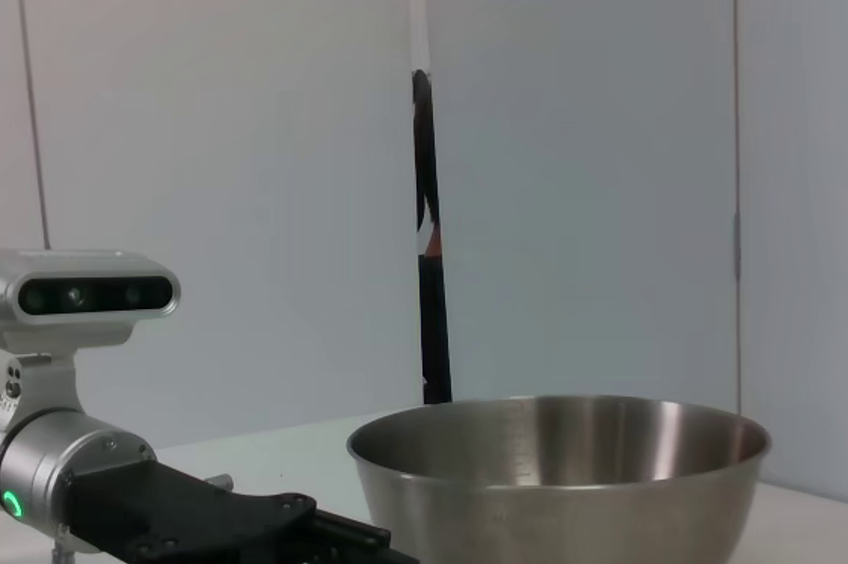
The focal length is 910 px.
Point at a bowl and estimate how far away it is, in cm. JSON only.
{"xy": [557, 508], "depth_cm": 40.2}
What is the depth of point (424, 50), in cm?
102.0
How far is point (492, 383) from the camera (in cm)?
99.7
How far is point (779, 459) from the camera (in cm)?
68.0
